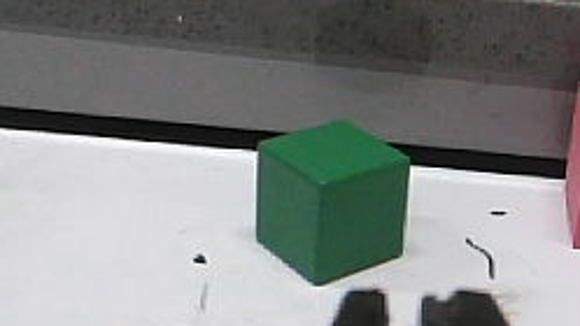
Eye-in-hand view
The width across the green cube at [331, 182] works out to 63 millimetres.
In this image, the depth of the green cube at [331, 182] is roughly 464 millimetres.
